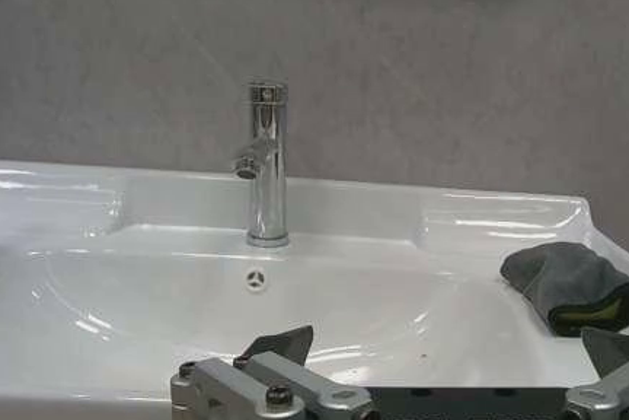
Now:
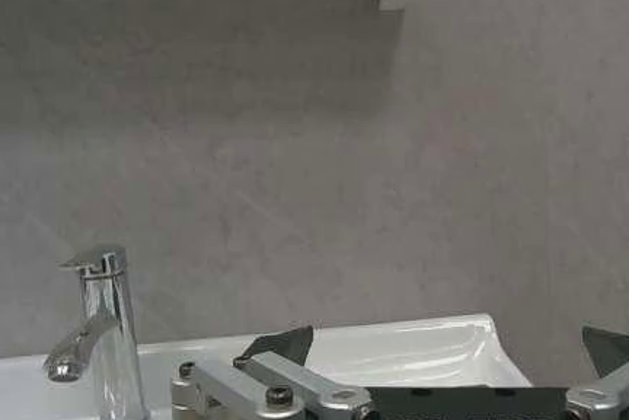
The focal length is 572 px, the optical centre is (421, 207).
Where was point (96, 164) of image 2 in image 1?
[263, 13]
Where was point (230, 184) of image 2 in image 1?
[374, 46]
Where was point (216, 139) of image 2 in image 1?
[367, 3]
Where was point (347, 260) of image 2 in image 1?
[465, 130]
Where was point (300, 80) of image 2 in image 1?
out of view
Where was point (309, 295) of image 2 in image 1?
[428, 156]
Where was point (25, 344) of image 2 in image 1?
[191, 162]
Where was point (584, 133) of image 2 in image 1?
out of view
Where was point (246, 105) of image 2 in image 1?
out of view
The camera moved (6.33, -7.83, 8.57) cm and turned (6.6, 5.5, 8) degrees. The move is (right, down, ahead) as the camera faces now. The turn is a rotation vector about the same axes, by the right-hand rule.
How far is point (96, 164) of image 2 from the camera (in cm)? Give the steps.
Same point in image 1: (263, 13)
Lens distortion: small
Corrected for the turn = (263, 13) rotated by (-6.6, -5.5, -8) degrees = (187, 106)
Shift in x = 187 - 96 = 91 px
Pixels from centre = 187 - 421 = -234 px
Depth = (focal length × move right - pixels from centre × move ahead) / shift = (572 × 6.33 - (-234) × 8.57) / 91 = (3620.76 - (-2005.38)) / 91 = 5626.14 / 91 = 61.8 cm
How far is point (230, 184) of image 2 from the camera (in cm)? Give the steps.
Same point in image 1: (374, 46)
Lens distortion: small
Corrected for the turn = (374, 46) rotated by (-6.6, -5.5, -8) degrees = (303, 125)
Shift in x = 303 - 230 = 73 px
Pixels from centre = 303 - 421 = -118 px
Depth = (focal length × move right - pixels from centre × move ahead) / shift = (572 × 6.33 - (-118) × 8.57) / 73 = (3620.76 - (-1011.26)) / 73 = 4632.02 / 73 = 63.5 cm
